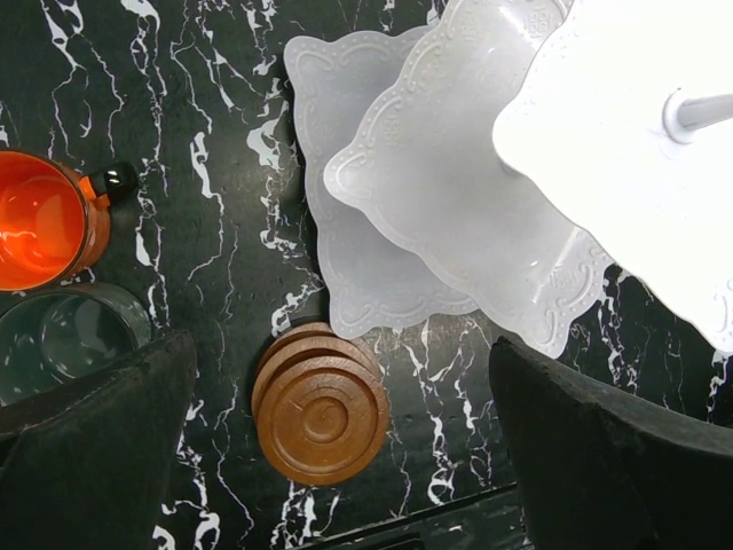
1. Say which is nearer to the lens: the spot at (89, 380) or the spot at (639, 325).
the spot at (89, 380)
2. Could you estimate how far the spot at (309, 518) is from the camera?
443 millimeters
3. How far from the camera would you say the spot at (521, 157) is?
174 millimeters
